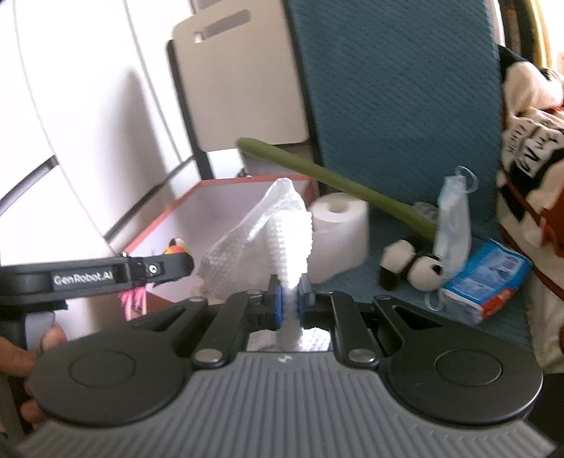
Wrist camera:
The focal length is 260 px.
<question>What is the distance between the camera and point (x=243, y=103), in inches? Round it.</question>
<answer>21 inches</answer>
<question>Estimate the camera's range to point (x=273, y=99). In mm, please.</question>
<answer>491 millimetres</answer>
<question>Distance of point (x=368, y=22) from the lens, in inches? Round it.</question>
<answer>13 inches</answer>
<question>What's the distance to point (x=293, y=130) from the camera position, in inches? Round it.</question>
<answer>20 inches</answer>
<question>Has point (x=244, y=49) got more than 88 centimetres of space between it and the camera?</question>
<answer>Nope</answer>
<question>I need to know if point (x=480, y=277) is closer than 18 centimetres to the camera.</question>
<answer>Nope</answer>
